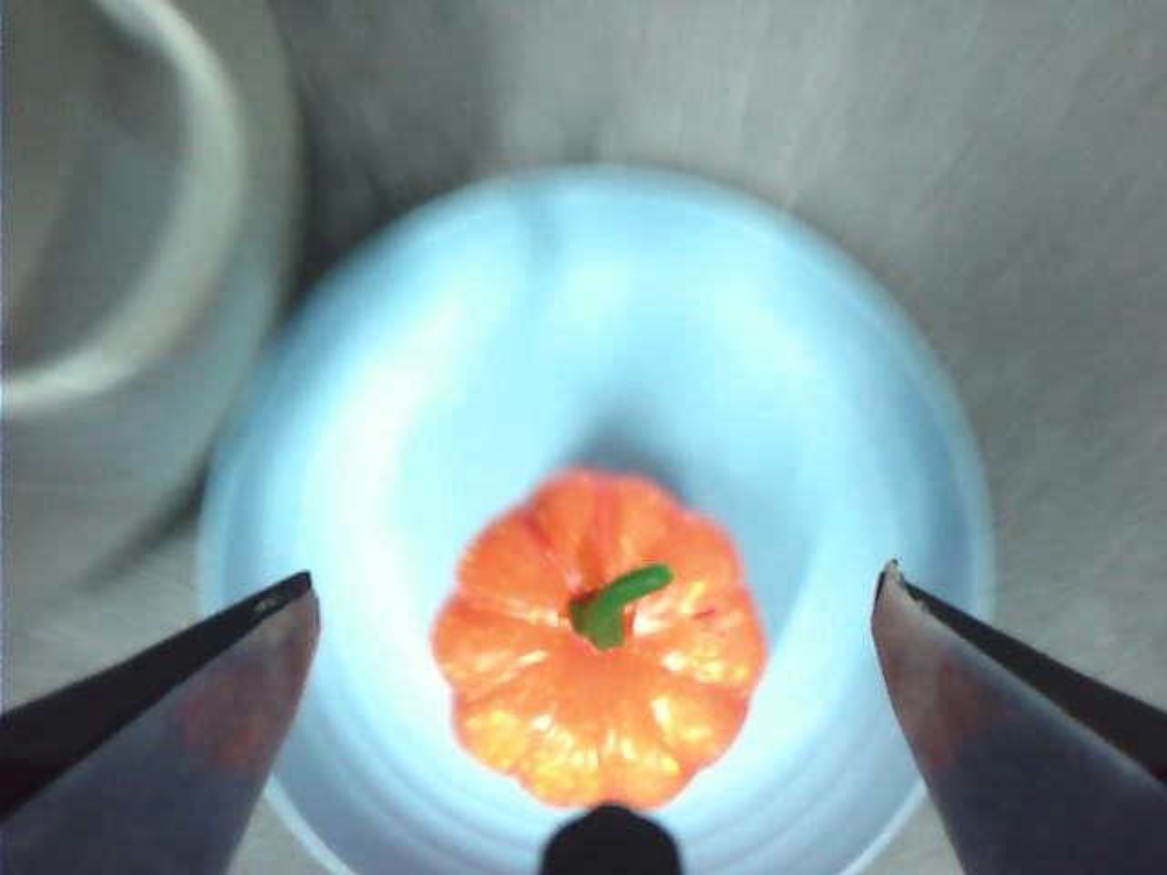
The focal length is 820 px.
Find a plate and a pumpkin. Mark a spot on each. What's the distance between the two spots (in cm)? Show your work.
Plate: pixel (606, 318), depth ≈ 24.0 cm
Pumpkin: pixel (602, 642), depth ≈ 17.9 cm
Gap in the image plane ≈ 8.0 cm
Depth gap = 24.0 - 17.9 = 6.1 cm
Total distance = sqrt(gap in the image plane^2 + depth gap^2) = sqrt(8.0^2 + 6.1^2) = 10.1 cm
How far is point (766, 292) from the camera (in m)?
0.229
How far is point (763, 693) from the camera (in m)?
0.233
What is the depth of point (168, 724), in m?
0.091
